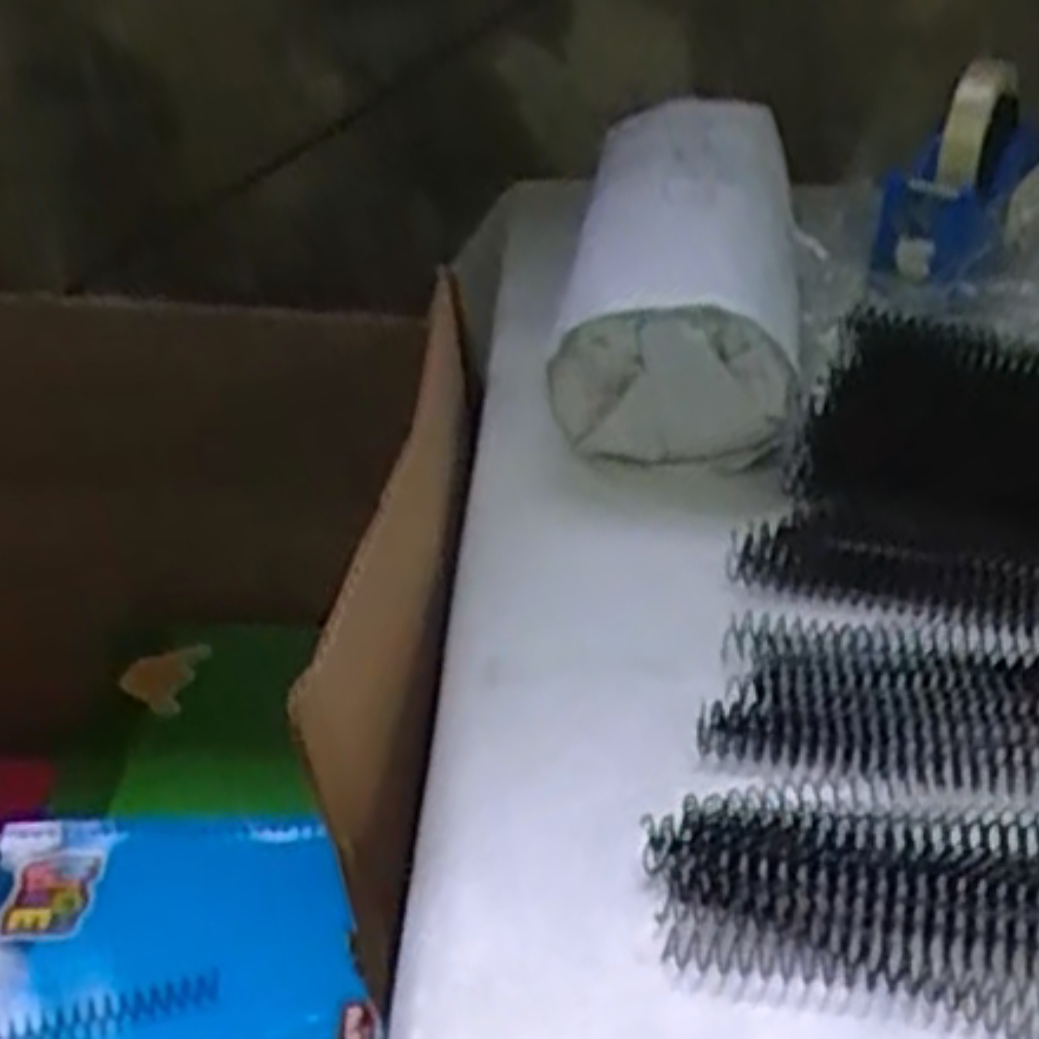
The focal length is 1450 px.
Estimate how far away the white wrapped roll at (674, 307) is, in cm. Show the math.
Opposite edges: (679, 97), (677, 464)
True span ≈ 18.3 cm
Apparent span = sqrt((679 - 677)^2 + (464 - 97)^2) = 367 px
Distance = focal length * true span / apparent span = 1450 * 18.3 / 367 = 72.3 cm
